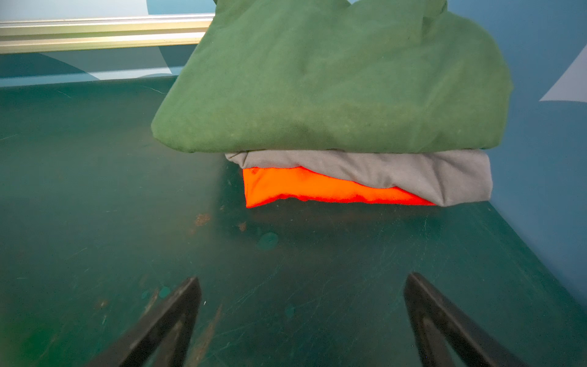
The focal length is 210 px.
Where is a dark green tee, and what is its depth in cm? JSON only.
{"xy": [371, 75], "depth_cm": 15.9}
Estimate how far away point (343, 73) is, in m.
0.159
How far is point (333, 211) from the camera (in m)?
0.212
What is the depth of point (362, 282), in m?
0.172
